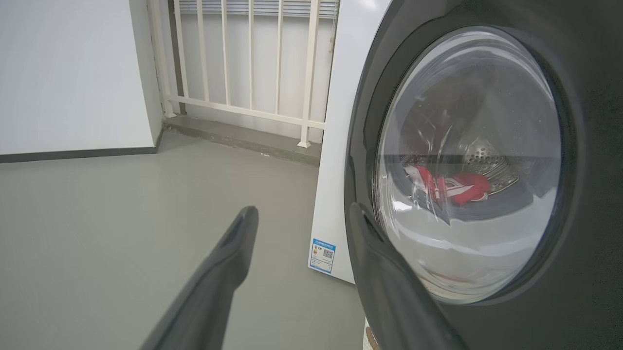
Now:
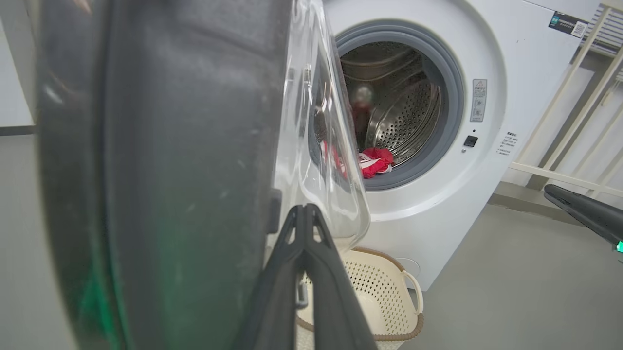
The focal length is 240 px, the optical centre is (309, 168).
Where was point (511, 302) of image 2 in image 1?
out of view
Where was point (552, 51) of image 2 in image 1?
out of view
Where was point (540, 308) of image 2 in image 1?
out of view
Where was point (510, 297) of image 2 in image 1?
out of view
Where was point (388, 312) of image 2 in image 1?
out of view
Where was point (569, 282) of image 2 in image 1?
out of view
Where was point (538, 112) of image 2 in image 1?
out of view
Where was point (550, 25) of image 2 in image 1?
out of view
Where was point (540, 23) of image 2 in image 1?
out of view
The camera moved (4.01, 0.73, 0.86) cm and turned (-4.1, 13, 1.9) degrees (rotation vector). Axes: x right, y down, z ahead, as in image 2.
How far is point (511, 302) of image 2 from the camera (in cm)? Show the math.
Match in image 1: out of view, so can't triangulate
Depth by eye ≈ 67.2 cm
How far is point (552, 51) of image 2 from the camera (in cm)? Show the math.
Match in image 1: out of view, so can't triangulate
Depth by eye ≈ 35.9 cm
